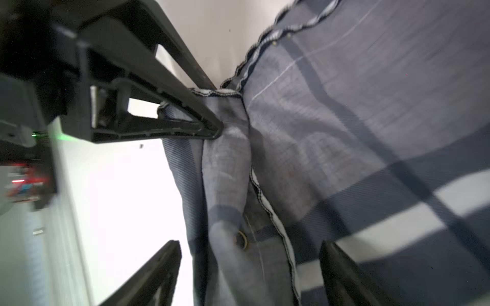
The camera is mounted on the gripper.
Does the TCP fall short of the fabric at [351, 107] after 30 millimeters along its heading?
Yep
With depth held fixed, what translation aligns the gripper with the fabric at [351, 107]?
65 millimeters to the right, 64 millimeters up
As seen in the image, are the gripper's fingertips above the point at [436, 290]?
Yep
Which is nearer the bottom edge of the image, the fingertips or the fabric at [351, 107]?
The fingertips
